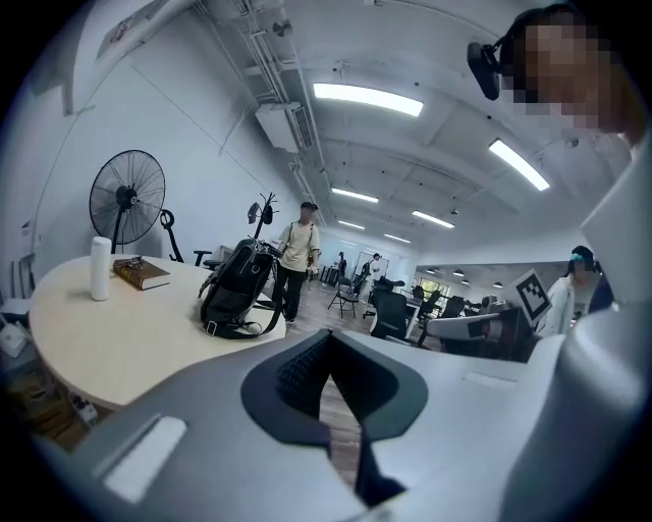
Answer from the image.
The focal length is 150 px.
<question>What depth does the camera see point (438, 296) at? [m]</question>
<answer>4.56 m</answer>
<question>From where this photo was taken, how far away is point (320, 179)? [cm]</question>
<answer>437 cm</answer>
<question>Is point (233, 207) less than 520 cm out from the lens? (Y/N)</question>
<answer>Y</answer>
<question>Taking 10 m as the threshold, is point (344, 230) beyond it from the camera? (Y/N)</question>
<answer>N</answer>
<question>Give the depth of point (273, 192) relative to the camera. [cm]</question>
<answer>340 cm</answer>
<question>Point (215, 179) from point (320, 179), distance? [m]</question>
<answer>3.16 m</answer>
